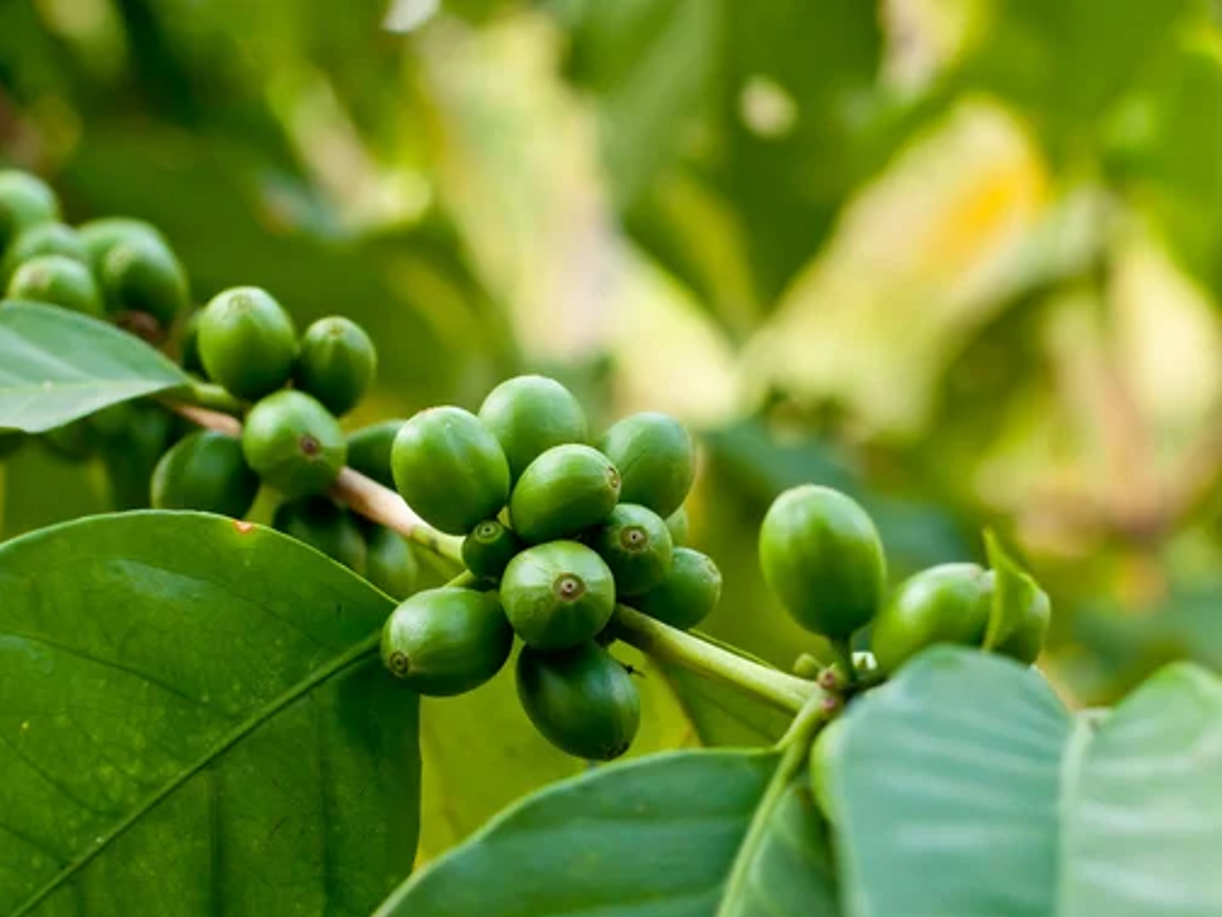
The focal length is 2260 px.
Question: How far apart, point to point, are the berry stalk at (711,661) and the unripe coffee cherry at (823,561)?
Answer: About 1.4 cm.

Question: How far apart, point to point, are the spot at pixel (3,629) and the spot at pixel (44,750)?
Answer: About 1.2 cm.

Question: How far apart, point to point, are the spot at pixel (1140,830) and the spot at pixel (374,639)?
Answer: About 7.9 cm.

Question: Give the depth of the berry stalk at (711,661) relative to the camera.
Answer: About 21.6 cm.

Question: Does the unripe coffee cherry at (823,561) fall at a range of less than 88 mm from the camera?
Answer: No.

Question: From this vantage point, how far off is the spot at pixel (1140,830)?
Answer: About 17.9 cm.

